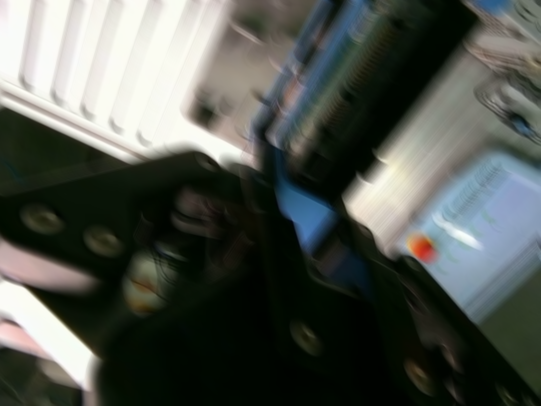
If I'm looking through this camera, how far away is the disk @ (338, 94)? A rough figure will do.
roughly 12 centimetres
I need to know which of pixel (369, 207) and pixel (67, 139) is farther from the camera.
pixel (67, 139)
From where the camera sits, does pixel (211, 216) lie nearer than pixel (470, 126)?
yes
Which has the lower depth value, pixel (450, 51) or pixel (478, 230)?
pixel (450, 51)
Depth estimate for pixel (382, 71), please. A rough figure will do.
roughly 11 centimetres
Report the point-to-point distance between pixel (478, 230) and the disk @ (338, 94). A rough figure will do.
roughly 50 centimetres
